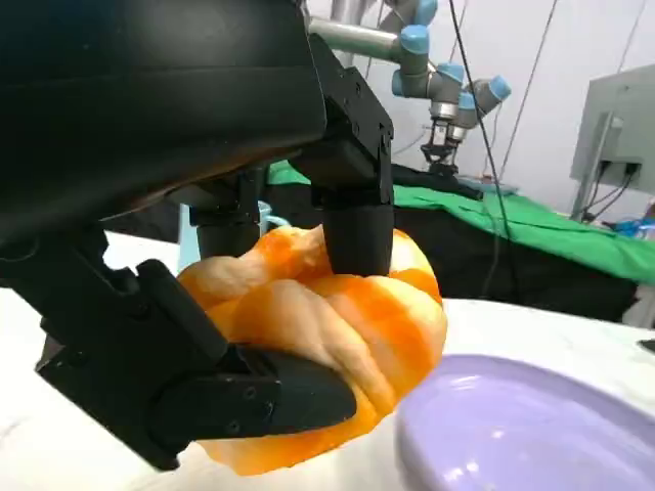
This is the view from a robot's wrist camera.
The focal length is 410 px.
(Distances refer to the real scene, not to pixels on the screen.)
- point-to-point distance the spot at pixel (99, 476)–the spot at pixel (607, 426): 316mm
- the spot at pixel (423, 113) behind the spot at pixel (579, 452) (depth): 1670mm
- camera depth of the spot at pixel (607, 426): 282mm
